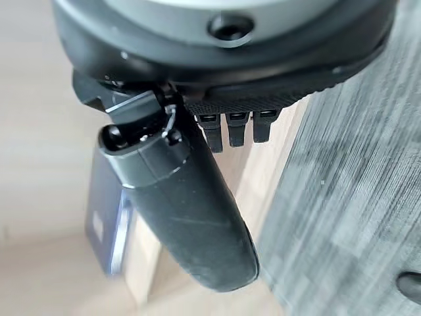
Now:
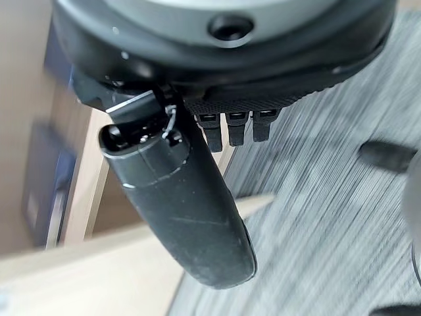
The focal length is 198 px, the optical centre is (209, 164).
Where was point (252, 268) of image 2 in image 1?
on the gripper
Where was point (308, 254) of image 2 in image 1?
[399, 264]
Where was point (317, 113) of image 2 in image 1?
[393, 97]
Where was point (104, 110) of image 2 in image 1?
on the gripper
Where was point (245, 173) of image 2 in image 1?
[306, 174]
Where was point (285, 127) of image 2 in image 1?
[352, 118]
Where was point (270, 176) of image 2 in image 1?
[339, 175]
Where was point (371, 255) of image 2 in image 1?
out of view
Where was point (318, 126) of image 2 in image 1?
[397, 111]
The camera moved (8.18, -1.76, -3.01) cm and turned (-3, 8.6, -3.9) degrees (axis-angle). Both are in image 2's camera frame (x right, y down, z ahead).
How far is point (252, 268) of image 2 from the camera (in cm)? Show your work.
In image 1: it moves with the camera, so can't triangulate
Estimated depth ~ 9.3 cm
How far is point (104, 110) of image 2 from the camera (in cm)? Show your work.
In image 1: it moves with the camera, so can't triangulate
Estimated depth ~ 6.0 cm
